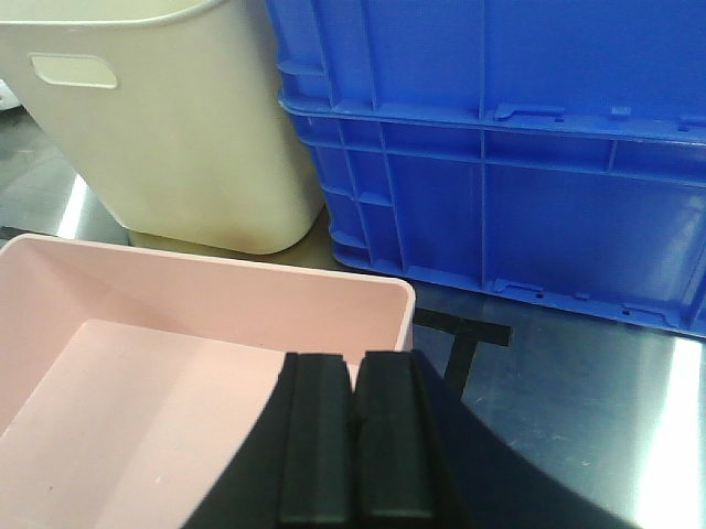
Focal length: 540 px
Q: Of the spot at [444, 123] and the spot at [241, 414], which is a longer way from the camera?
A: the spot at [241, 414]
Q: Of the spot at [308, 368] and the spot at [19, 335], which is a longer way from the camera?
A: the spot at [19, 335]
Q: please estimate depth for the spot at [569, 321]
A: around 0.407 metres
Q: i need the depth for the spot at [292, 339]
A: around 0.405 metres
